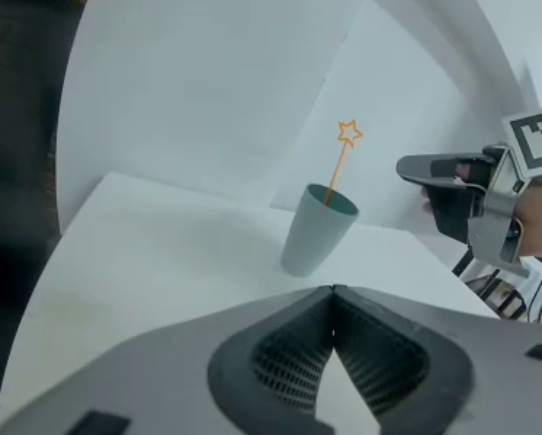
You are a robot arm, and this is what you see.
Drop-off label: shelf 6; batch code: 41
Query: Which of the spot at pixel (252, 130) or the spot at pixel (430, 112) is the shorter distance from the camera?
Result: spot at pixel (252, 130)
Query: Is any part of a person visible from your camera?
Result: Yes, part of a hand can be seen at the right, behind a gripper-like device.
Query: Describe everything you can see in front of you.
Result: A grey-green cup stands on a white table against a pale wall, with a thin orange stick topped by a star outline poking out of it. Dark gripper jaws with a textured inner surface fill the bottom of the view. At the right, a hand is partly visible behind another grey and black device with a black-and-white marker.
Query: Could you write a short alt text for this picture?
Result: A tapered cup holding an orange star-topped stick sits on a white table, with gripper jaws in the foreground.
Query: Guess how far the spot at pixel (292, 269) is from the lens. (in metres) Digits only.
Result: 0.305
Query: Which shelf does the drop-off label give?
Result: The drop-off label gives shelf 6.
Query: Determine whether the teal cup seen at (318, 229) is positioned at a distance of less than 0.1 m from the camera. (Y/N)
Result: N.
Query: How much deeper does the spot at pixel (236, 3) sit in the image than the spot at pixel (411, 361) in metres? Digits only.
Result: 0.178
